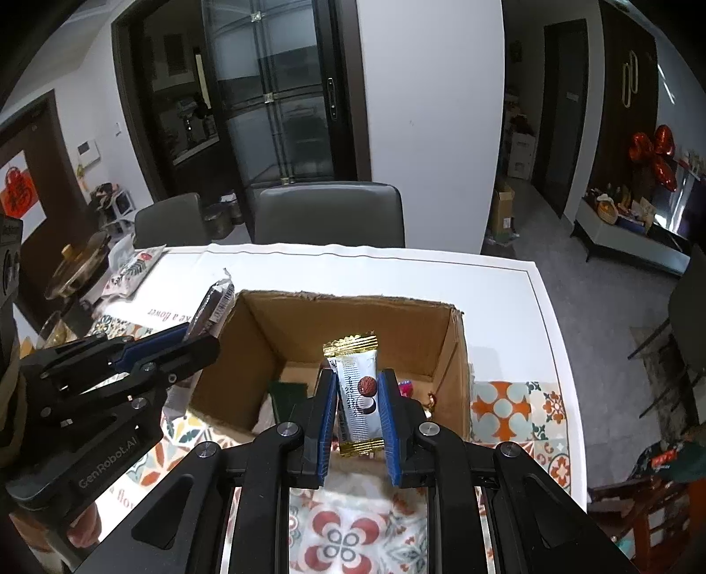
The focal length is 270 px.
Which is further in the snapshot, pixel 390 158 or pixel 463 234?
pixel 463 234

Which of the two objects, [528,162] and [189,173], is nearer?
[189,173]

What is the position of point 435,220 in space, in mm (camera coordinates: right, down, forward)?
(401, -430, 1313)

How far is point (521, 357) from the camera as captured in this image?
36.3 centimetres

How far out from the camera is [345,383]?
0.117m

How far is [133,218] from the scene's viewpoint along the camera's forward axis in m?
1.447

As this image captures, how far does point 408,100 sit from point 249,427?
1.226 metres

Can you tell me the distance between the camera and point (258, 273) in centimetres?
55.5

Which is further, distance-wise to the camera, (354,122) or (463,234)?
(463,234)

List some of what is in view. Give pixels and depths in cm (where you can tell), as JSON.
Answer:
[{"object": "cardboard box", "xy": [455, 353]}, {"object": "tabletop", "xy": [499, 283], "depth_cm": 47.7}, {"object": "patterned white packet", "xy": [133, 270], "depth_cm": 56.4}, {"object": "dark green packet", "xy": [289, 395], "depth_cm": 32.4}]

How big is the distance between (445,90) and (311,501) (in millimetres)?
1319

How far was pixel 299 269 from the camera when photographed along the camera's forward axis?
0.550 m

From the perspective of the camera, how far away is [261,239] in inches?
26.01

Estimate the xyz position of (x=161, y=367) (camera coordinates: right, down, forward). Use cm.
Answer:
(-9.2, 3.0, 10.2)

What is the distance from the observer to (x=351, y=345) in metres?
0.130

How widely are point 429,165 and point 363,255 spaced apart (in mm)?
824

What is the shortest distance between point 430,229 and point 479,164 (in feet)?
1.447

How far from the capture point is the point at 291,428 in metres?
0.076
